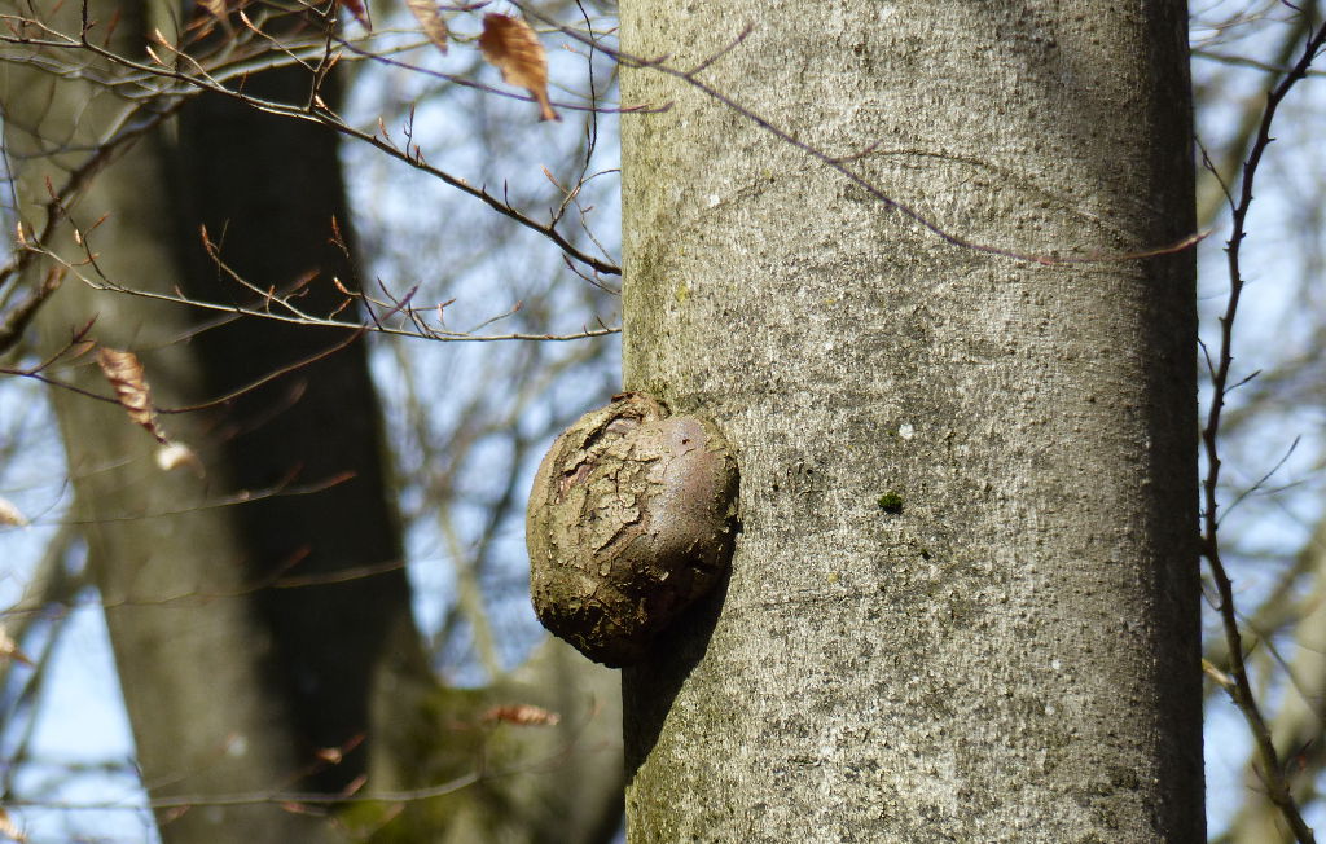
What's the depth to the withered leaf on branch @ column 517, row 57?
About 86.1 centimeters

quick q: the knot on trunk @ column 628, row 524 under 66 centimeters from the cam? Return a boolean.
False

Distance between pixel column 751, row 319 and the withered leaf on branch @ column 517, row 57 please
About 17.6 centimeters

